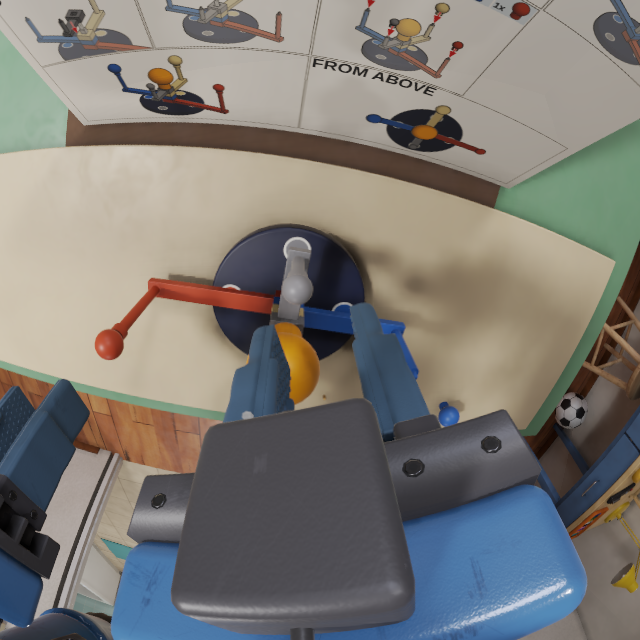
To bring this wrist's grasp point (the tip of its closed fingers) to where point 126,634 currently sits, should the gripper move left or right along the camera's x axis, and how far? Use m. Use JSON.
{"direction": "left", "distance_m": 0.037}

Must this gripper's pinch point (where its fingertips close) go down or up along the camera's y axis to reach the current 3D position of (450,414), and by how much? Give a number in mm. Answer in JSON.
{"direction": "down", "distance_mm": 107}

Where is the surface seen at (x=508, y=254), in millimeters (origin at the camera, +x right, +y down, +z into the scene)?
(199, -69, 307)

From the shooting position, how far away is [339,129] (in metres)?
0.24

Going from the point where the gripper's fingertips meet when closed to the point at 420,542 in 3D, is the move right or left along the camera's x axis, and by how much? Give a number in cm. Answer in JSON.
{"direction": "right", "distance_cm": 1.8}

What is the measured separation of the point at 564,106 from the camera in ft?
0.47

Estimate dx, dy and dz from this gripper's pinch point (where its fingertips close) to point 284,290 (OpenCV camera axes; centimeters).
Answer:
(-1.9, -2.6, 2.6)

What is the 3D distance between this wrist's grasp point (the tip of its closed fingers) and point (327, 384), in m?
0.23

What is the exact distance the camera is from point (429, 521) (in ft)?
0.17

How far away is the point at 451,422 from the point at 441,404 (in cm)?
3.3

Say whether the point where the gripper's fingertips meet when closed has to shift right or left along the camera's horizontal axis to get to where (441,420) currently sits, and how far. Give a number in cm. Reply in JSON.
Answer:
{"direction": "right", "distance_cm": 15.2}

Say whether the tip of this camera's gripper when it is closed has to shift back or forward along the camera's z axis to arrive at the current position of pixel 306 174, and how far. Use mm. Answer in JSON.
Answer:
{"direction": "forward", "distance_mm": 107}

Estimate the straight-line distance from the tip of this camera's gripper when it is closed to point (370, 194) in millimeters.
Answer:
173

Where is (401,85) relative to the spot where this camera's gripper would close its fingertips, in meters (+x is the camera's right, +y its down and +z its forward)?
(0.053, -0.160, 0.014)

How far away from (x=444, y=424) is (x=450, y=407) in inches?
0.89

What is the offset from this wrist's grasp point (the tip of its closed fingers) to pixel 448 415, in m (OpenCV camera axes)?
(0.158, 0.108, 0.218)

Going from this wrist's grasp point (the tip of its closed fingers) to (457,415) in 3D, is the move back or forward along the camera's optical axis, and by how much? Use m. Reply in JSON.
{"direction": "forward", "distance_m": 0.218}

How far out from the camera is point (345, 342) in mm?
328

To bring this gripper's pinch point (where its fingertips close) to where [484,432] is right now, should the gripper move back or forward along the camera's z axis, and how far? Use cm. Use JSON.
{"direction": "back", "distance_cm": 9.4}

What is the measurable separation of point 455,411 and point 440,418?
0.02 metres
